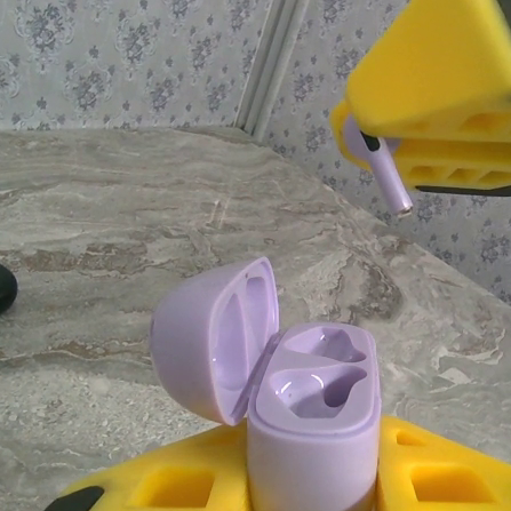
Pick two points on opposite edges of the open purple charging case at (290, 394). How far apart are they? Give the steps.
Real size ≈ 4.6 cm
Edges: (205, 272), (371, 509)
Apparent size = √((371 - 205)² + (509 - 272)²) = 289 px
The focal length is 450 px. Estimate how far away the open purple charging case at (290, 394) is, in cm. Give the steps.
Distance = focal length × real size / apparent size = 450 × 4.6 / 289 = 7.2 cm
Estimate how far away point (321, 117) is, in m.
0.762
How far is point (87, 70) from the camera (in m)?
0.537
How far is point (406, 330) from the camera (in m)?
0.453
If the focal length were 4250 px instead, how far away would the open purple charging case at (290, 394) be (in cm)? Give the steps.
Distance = focal length × real size / apparent size = 4250 × 4.6 / 289 = 67.6 cm
